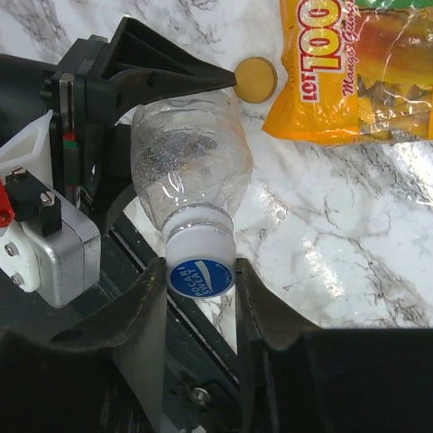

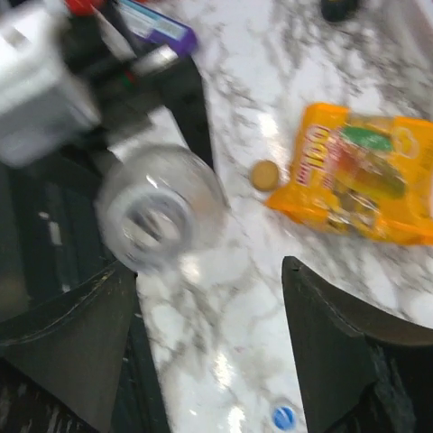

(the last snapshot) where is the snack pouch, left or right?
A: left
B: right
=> B
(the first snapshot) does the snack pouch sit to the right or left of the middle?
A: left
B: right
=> B
